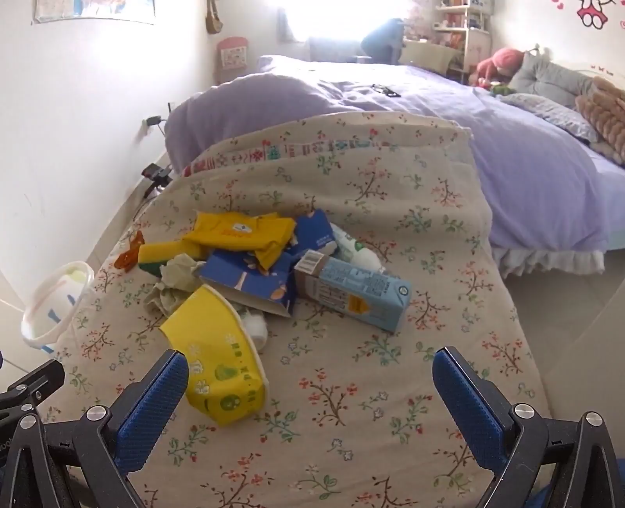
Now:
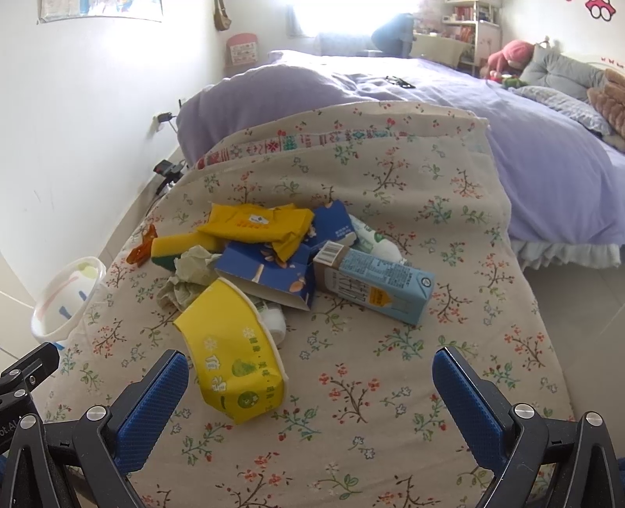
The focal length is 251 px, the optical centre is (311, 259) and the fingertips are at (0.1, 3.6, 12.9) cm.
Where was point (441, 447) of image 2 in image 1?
[418, 450]
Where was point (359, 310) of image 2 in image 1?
[339, 317]
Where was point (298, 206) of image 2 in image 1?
[281, 214]
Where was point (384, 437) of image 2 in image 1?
[362, 439]
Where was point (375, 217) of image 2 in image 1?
[356, 225]
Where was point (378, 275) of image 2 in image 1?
[356, 283]
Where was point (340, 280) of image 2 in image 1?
[320, 288]
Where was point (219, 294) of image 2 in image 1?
[203, 301]
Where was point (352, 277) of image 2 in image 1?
[332, 285]
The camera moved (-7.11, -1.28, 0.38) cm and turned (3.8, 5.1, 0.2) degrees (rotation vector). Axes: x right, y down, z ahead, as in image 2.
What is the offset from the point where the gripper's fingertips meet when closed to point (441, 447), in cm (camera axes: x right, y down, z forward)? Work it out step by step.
Same point in image 1: (418, 450)
Lens distortion: too large to triangulate
Estimated depth ≈ 16.3 cm
Right of the camera ≈ 12.3 cm
Down from the camera ≈ 17.8 cm
Offset = (right, down, depth) - fingertips = (12.3, 17.8, 16.3) - (0.1, 3.6, 12.9) = (12.2, 14.2, 3.4) cm
Would closing now pinch that exact spot? no
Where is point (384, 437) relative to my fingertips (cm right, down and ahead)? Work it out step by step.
Same point in image 1: (362, 439)
Lens distortion: too large to triangulate
Estimated depth ≈ 18.1 cm
Right of the camera ≈ 6.7 cm
Down from the camera ≈ 16.4 cm
Offset = (right, down, depth) - fingertips = (6.7, 16.4, 18.1) - (0.1, 3.6, 12.9) = (6.6, 12.8, 5.2) cm
Would closing now pinch that exact spot? no
